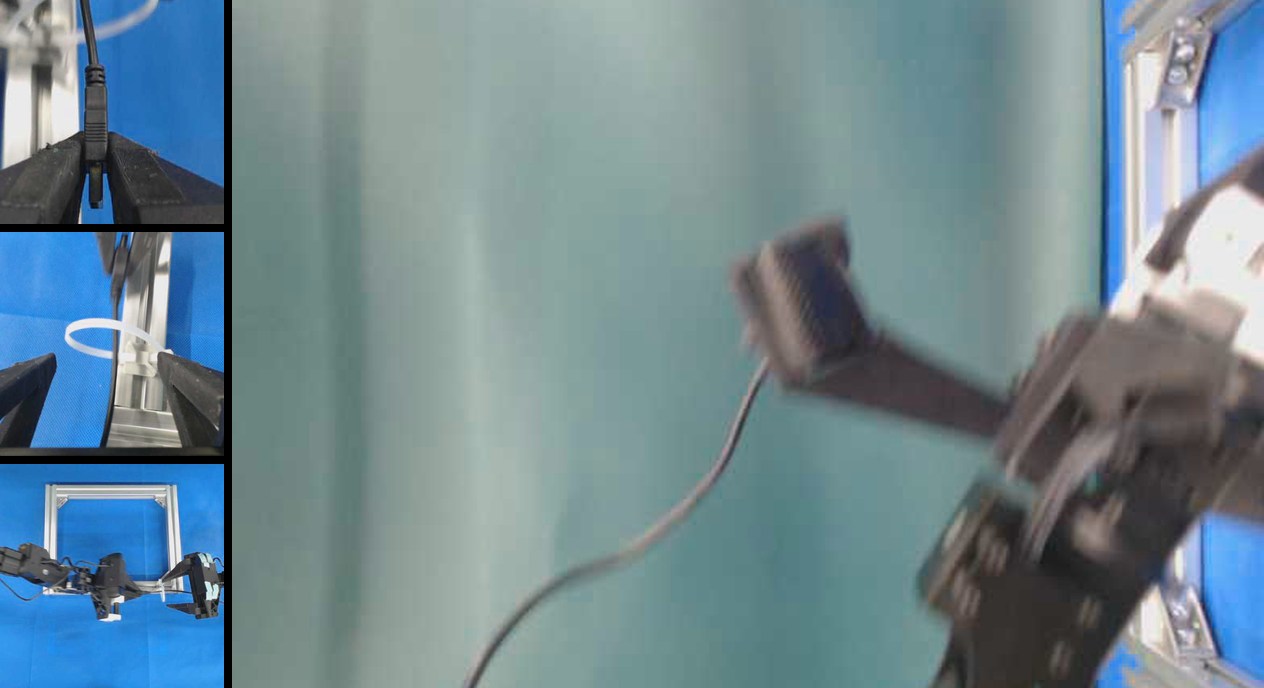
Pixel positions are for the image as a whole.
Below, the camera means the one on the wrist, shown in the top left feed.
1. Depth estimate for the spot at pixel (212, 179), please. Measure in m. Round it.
0.21 metres
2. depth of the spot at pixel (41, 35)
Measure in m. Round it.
0.19 metres
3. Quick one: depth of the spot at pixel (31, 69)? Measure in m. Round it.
0.19 metres
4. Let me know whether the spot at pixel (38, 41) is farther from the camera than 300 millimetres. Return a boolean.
false
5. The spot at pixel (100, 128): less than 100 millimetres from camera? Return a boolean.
false
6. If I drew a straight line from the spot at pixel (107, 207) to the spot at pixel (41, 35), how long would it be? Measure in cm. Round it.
8 centimetres
